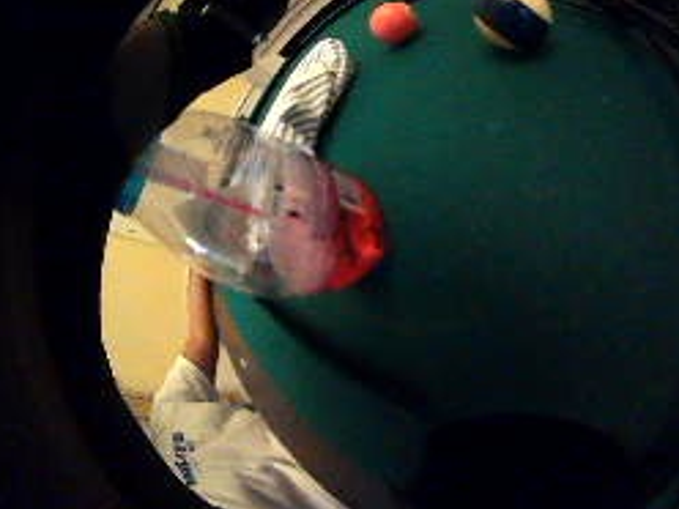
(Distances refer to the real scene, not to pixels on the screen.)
[INFO] the spot at (x=543, y=285) distance from the spot at (x=516, y=296): 0.015 m
[INFO] depth reading for the spot at (x=475, y=376): 0.090 m
[INFO] point-to-point distance the spot at (x=433, y=209)–the spot at (x=507, y=359): 0.095 m
[INFO] the spot at (x=507, y=359) camera depth: 0.079 m
[INFO] estimated depth of the spot at (x=516, y=296): 0.081 m
[INFO] the spot at (x=409, y=97) camera depth: 0.156 m
[INFO] lens-to-spot at (x=433, y=209) distance: 0.124 m
[INFO] closer to viewer the spot at (x=543, y=285) vs the spot at (x=373, y=283): The spot at (x=543, y=285)
